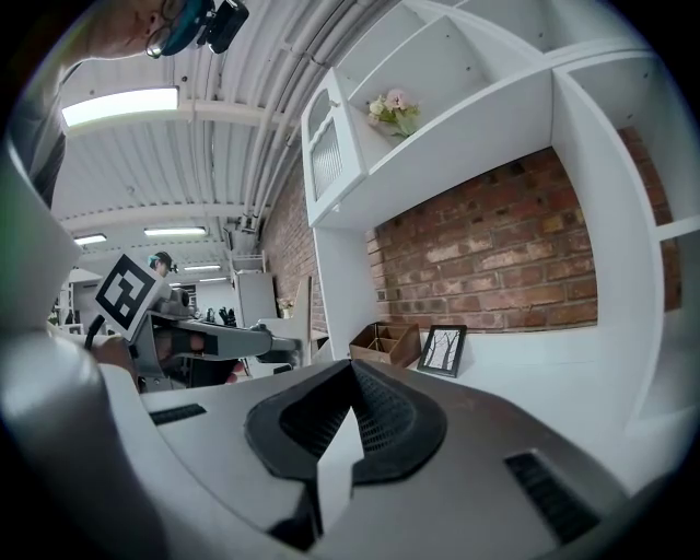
Q: Which is the more faraway one, the point at <397, 371> or the point at <405, 130>? Return JSON.
A: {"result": "point at <405, 130>"}
Q: Estimate how far from the lens the point at <265, 212> is. Give it in millimetres. Return JSON.
A: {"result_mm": 2643}
Q: Of the two, the point at <471, 216> and the point at <408, 277>, which one is farther back? Return JSON.
A: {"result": "point at <408, 277>"}
